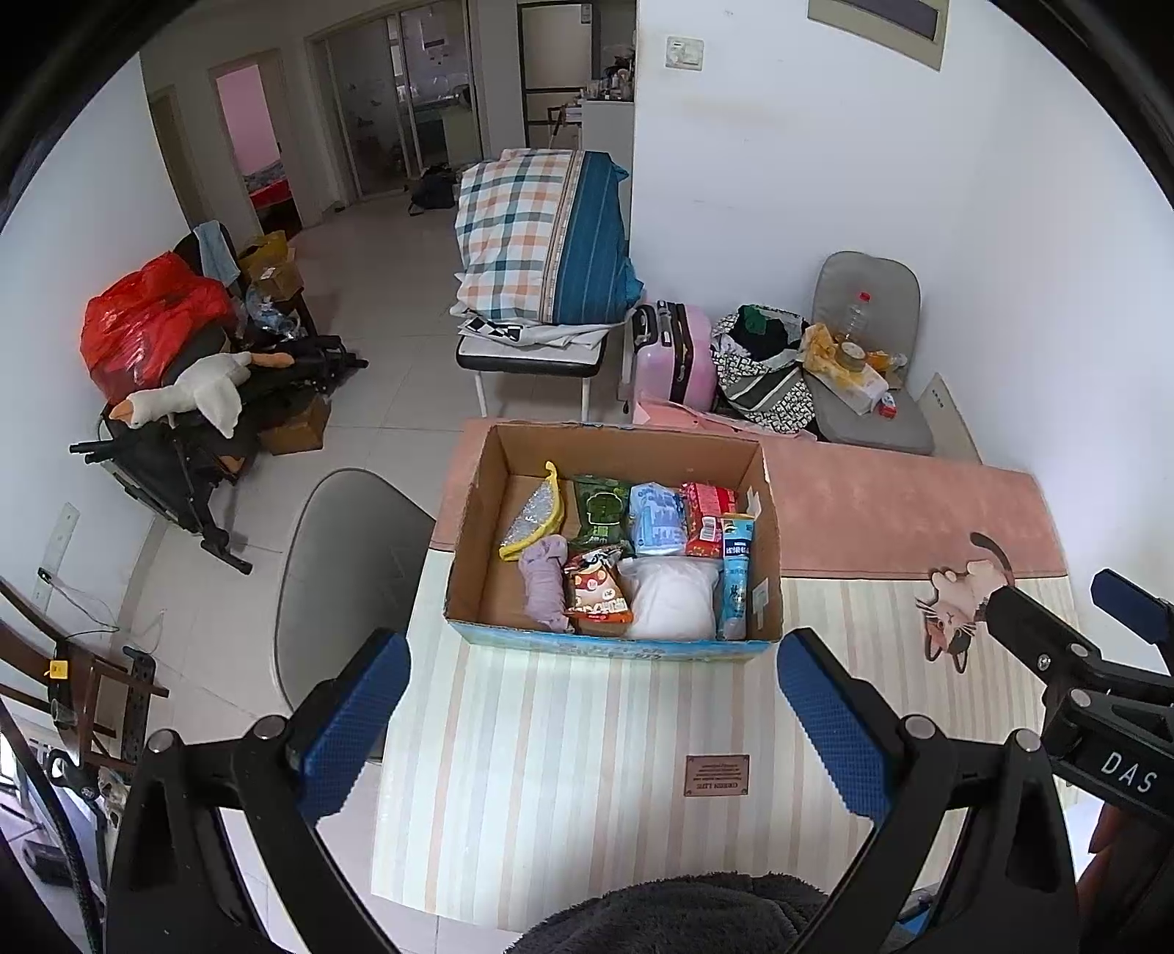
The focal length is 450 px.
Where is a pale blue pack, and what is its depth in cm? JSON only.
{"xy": [656, 518], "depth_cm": 55.7}
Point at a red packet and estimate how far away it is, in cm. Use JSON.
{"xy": [706, 508], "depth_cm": 55.8}
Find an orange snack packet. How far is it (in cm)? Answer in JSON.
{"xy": [596, 592], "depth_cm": 49.5}
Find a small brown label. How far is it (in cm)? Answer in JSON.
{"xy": [717, 776], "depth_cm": 42.7}
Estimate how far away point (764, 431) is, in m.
1.211
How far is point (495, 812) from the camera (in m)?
0.406
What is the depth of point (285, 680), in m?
0.364
